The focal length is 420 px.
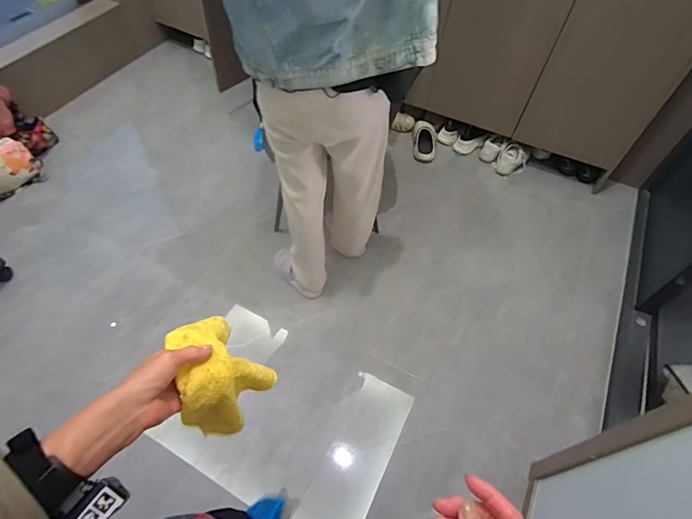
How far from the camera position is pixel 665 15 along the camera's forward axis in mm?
1575

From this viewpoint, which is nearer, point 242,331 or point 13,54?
point 242,331

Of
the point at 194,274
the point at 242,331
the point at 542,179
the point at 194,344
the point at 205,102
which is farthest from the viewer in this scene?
the point at 205,102

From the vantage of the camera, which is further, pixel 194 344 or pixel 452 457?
pixel 452 457

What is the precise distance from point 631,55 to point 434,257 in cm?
108.2

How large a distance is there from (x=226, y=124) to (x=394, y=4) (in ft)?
5.390

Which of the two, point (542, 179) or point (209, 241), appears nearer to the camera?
point (209, 241)

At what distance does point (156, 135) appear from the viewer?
234.5 centimetres

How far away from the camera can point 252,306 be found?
163.0 cm

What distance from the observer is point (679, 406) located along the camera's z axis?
84.1 cm

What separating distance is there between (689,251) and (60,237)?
2511 millimetres

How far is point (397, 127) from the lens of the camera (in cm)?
235.2

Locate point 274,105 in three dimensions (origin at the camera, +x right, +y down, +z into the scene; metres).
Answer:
(-0.185, -0.395, 1.074)

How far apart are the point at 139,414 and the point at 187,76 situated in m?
2.617

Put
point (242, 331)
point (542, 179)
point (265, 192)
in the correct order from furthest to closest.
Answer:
point (542, 179) → point (265, 192) → point (242, 331)

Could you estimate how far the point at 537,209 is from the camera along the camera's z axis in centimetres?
215.9

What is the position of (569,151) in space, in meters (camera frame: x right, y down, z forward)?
(1.077, -0.524, 2.098)

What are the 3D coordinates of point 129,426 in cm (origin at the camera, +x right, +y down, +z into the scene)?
(-22.3, 17.1, 42.3)

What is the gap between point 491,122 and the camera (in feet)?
7.180

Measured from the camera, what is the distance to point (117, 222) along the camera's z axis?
6.275 ft

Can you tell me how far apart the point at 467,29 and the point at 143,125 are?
1.794 m

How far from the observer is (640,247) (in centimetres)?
193.7

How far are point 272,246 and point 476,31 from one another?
1314 mm
